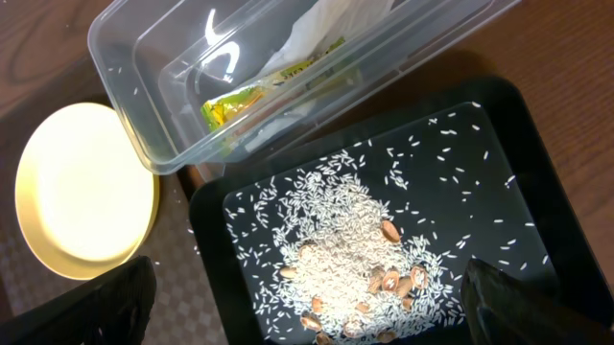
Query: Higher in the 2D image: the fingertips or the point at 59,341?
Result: In the 2D image, the fingertips appear higher than the point at 59,341.
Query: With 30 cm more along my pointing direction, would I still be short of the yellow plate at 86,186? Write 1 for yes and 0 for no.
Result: 0
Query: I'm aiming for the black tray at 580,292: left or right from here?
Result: Easy: right.
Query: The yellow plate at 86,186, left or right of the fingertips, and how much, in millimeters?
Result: It comes to 244 mm to the left.
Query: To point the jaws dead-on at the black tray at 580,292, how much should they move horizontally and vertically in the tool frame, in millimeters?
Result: It's 191 mm to the right and 94 mm down.
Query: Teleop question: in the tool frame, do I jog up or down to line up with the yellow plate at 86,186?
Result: Move the gripper down.
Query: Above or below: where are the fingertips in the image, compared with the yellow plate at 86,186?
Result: In the image, the fingertips are below the yellow plate at 86,186.
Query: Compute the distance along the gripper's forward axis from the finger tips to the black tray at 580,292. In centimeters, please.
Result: 8.9 cm more.
